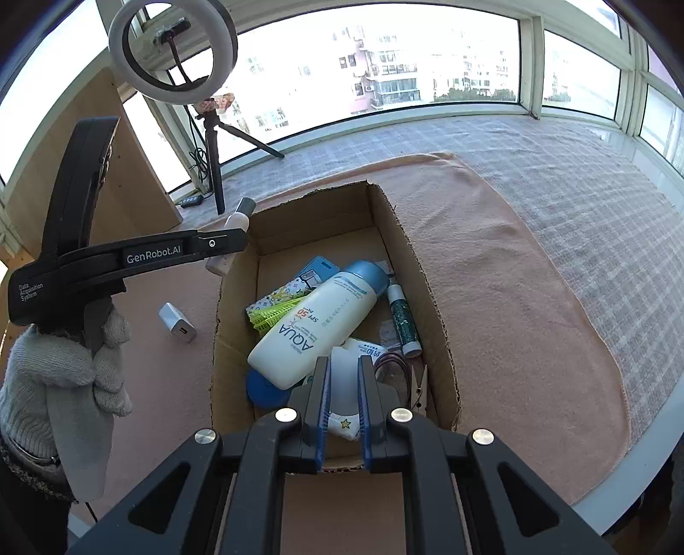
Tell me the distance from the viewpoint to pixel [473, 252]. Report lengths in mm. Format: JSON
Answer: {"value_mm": 269}
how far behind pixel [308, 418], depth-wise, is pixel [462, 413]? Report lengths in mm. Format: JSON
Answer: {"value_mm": 115}
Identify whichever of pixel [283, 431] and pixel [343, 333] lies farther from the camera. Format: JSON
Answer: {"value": "pixel [343, 333]"}
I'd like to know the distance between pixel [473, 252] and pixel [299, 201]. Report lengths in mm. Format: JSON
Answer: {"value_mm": 206}
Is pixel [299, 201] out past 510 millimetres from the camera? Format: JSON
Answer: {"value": false}
